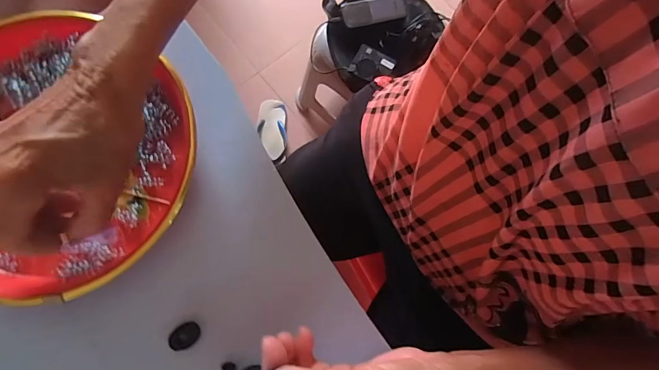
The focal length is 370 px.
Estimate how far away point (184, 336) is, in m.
0.27
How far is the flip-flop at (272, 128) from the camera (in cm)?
103.1
